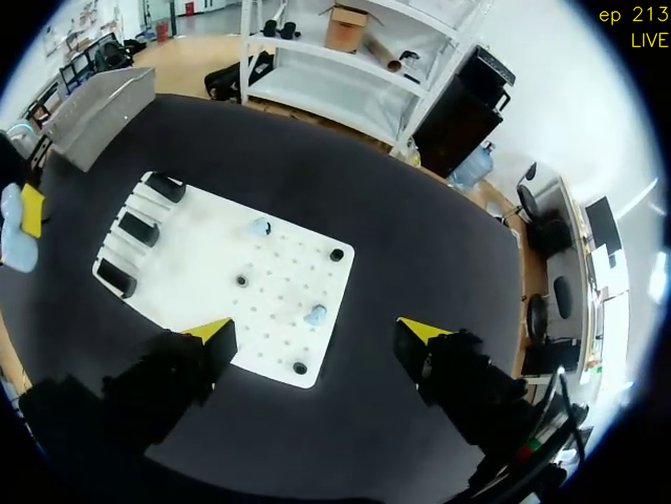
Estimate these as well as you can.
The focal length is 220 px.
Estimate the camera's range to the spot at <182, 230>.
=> around 21.1 centimeters
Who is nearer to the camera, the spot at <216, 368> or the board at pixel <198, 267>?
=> the spot at <216, 368>
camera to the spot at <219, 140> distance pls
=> around 27.1 centimeters
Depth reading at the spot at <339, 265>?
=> around 23.8 centimeters
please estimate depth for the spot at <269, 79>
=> around 128.0 centimeters
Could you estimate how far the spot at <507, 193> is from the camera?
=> around 153.1 centimeters
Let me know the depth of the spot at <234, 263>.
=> around 21.3 centimeters
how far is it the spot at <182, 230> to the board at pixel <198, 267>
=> around 4.8 centimeters
